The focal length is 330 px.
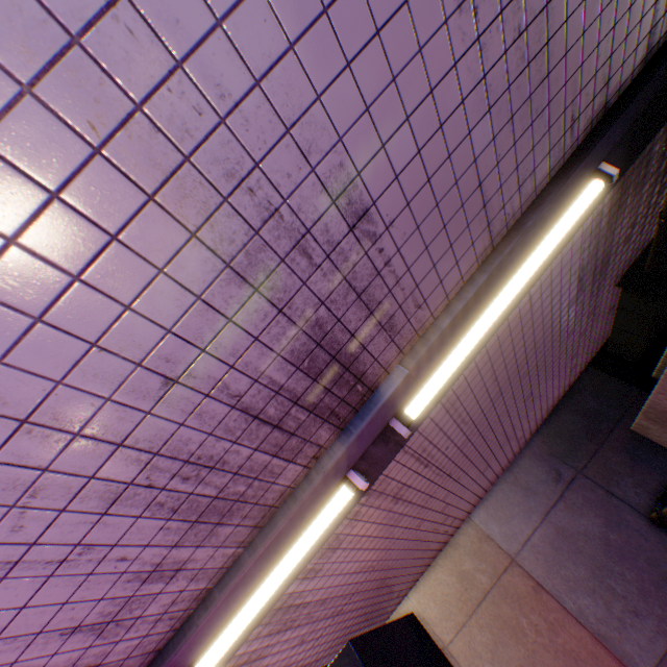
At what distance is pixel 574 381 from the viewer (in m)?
5.25

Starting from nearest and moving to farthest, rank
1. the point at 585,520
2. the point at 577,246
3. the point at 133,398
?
the point at 133,398 → the point at 577,246 → the point at 585,520

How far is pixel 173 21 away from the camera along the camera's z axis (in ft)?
2.42

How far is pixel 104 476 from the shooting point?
114 centimetres

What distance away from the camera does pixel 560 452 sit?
16.1ft

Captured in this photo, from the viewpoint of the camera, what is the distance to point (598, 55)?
5.74ft

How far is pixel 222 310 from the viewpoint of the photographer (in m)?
1.12

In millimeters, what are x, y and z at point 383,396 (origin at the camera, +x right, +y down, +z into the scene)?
(278, 355, 1876)

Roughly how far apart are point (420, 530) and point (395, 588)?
122 cm

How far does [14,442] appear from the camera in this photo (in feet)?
3.04

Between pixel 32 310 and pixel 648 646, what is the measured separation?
622cm

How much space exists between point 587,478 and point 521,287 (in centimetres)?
386

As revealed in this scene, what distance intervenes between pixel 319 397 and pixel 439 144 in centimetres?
123

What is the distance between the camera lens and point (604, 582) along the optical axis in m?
4.09

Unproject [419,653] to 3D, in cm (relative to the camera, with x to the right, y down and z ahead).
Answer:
(104, 387, 402)

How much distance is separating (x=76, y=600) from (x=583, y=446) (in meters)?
5.82

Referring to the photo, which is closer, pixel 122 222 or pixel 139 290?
pixel 122 222

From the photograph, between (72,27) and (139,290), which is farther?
(139,290)

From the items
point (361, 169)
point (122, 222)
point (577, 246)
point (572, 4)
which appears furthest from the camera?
point (577, 246)

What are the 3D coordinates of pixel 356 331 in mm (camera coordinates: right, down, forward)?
(112, -7, 1587)

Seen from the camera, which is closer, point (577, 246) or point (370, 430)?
point (370, 430)

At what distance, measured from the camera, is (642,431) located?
11.0 feet

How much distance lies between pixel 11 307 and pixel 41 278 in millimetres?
95
